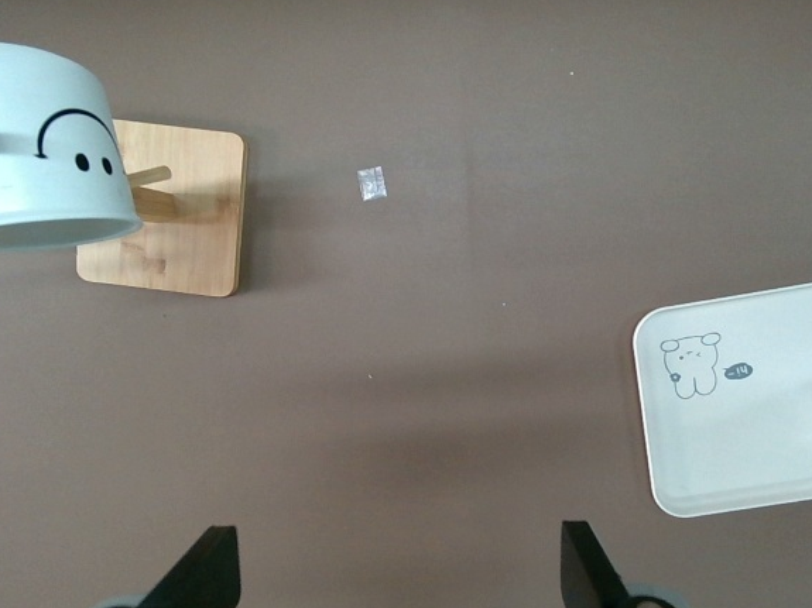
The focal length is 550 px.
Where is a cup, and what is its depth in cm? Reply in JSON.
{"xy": [44, 154], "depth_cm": 26.3}
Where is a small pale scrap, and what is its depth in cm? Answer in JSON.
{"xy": [373, 184], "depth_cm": 53.1}
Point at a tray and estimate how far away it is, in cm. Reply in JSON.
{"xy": [744, 423], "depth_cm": 54.6}
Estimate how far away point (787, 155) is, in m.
0.515
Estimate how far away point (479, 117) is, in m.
0.520
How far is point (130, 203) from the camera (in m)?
0.309
